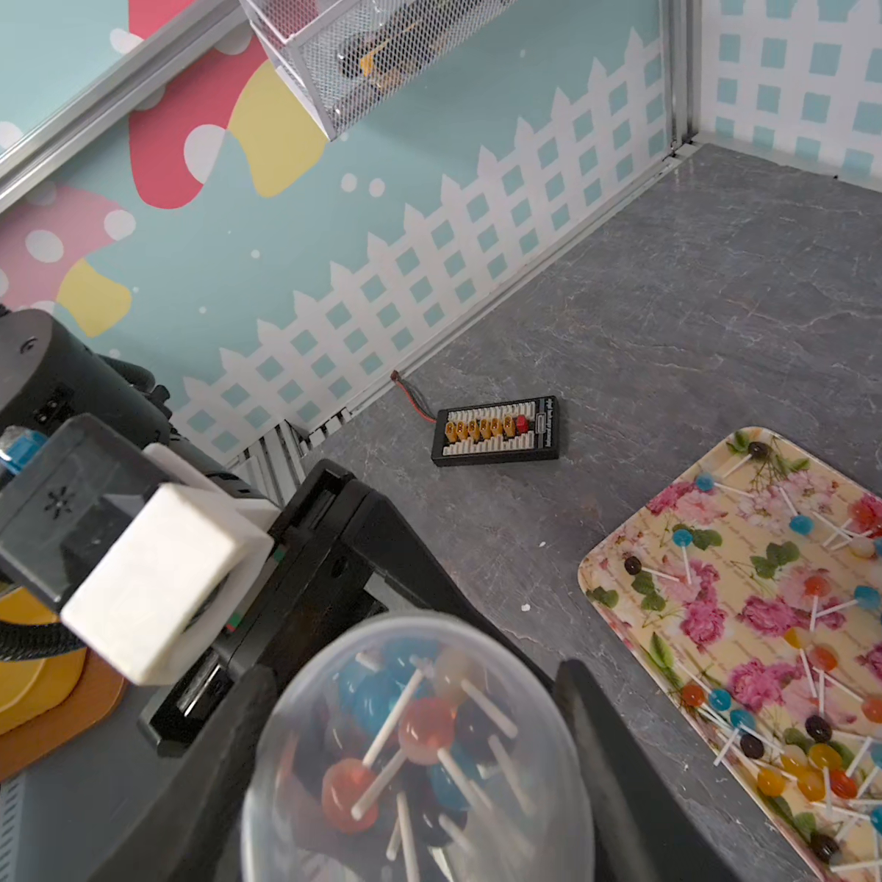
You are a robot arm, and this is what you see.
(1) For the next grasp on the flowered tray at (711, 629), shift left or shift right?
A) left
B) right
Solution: B
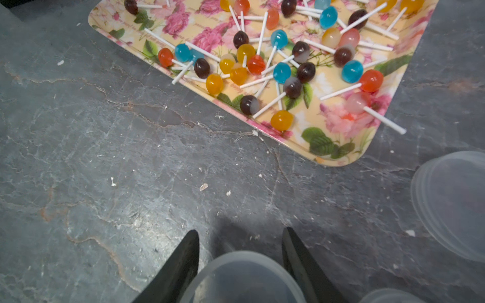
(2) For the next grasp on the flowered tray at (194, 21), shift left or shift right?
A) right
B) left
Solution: B
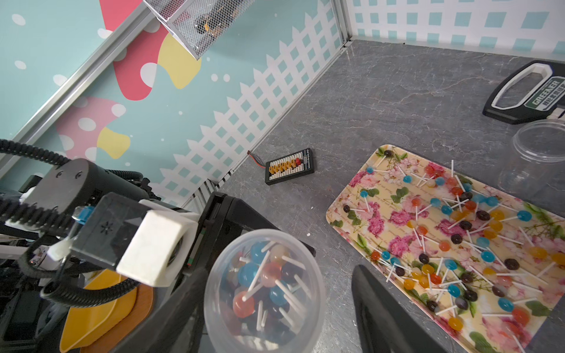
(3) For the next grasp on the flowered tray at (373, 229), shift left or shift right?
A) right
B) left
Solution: A
